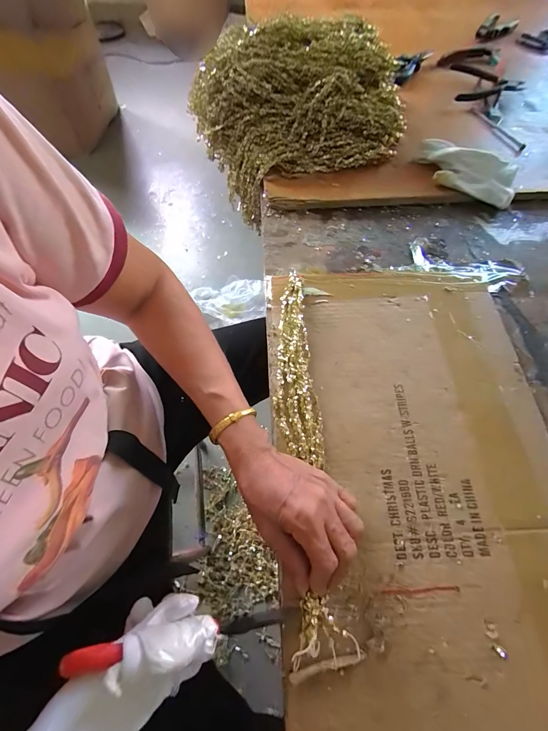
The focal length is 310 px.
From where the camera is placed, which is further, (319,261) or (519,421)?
(319,261)

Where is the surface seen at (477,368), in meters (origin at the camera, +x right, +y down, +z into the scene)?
(0.238, 0.004, 0.364)

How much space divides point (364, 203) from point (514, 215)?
232 mm

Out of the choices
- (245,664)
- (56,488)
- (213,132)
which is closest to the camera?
(56,488)

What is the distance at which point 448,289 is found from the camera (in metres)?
0.414

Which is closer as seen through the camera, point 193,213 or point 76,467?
point 76,467

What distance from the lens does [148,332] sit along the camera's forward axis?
31.8 cm

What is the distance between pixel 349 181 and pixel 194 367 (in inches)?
15.54

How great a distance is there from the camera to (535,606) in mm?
266

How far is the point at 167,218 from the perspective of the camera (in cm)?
132.7

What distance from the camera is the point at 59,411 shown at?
0.211 meters

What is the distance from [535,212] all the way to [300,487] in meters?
0.567

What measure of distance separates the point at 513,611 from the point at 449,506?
0.089 m

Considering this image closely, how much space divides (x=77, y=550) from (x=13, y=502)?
0.106 meters

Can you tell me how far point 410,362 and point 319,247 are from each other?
21.2 cm

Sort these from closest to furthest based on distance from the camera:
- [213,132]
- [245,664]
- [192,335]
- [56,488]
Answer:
[56,488]
[192,335]
[213,132]
[245,664]

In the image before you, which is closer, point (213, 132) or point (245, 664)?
point (213, 132)

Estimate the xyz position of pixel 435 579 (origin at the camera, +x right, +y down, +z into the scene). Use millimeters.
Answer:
(144, 191, 278)

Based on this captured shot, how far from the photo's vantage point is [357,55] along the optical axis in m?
0.457

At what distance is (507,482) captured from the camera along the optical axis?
313mm

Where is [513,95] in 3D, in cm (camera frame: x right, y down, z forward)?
(46.2, -52.1, 60.1)

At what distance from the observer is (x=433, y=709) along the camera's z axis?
0.791 ft

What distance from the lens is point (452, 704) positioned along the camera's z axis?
0.243 m
